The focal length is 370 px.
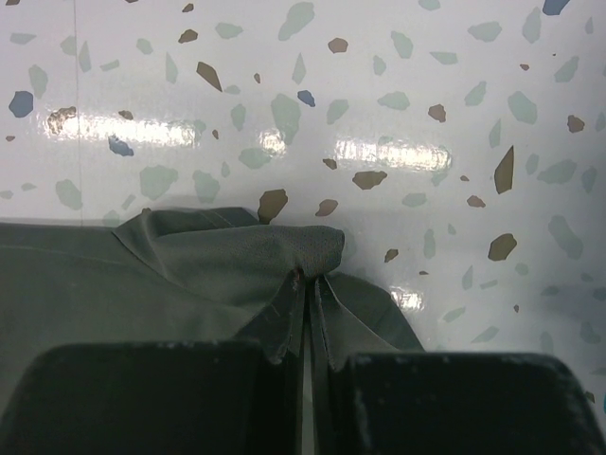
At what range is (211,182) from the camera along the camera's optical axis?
214mm

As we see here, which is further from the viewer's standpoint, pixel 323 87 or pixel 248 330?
pixel 323 87

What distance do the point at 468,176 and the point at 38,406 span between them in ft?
0.726

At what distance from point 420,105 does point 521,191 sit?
0.078 m

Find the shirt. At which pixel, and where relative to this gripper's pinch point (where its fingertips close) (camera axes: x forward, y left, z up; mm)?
[238,256], offset (49, 37, 6)

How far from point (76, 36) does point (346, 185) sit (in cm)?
16.6

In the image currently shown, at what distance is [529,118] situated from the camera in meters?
0.208

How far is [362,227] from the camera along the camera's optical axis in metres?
0.221

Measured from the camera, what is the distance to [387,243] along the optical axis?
22.3cm

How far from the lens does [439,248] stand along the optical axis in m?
0.224

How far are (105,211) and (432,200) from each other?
192mm

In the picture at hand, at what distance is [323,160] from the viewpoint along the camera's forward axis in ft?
0.696

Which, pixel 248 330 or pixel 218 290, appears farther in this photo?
pixel 218 290

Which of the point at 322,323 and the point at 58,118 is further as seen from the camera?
the point at 58,118

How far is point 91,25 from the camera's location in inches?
7.71

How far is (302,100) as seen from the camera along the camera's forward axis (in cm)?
20.5

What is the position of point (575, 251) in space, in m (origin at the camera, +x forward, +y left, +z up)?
(0.225, -0.161, -0.011)

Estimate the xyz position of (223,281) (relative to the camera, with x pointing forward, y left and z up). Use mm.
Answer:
(208, 48, -27)
